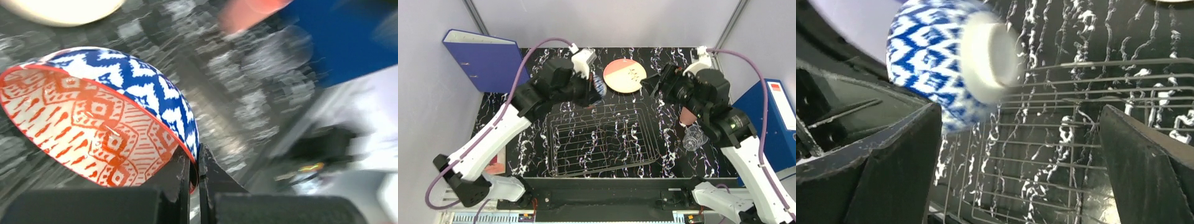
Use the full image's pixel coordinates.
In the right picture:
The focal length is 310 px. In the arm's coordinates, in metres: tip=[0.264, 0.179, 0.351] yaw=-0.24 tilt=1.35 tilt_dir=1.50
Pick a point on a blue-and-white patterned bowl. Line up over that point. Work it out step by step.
Blue-and-white patterned bowl: pixel (950, 60)
Going straight down, the gripper lands at: (1182, 172)
Gap right in the picture: about -0.054 m
Gap up in the picture: about 0.044 m
Picture right, in the arm's axes = (cos(yaw), sin(yaw)) = (cos(-0.24), sin(-0.24)) = (0.971, -0.238)
Picture up, in the arm's axes = (-sin(yaw), cos(yaw)) = (0.238, 0.971)
Move = gap right * picture right + gap up * picture up = -0.054 * (0.971, -0.238) + 0.044 * (0.238, 0.971) = (-0.042, 0.056) m
Target = tip + move = (0.264, 0.179) + (-0.042, 0.056) = (0.222, 0.235) m
Length of the move = sqrt((-0.042)^2 + 0.056^2) = 0.070 m
Lined up already (within 0.02 m)? 0.070 >= 0.02, so no
